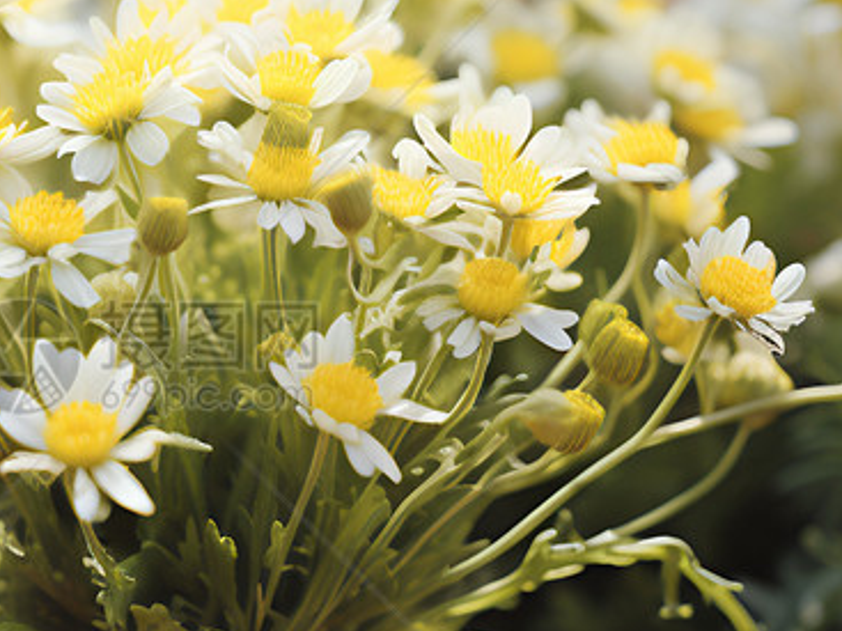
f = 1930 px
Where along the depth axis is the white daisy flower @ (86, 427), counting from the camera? 310 mm
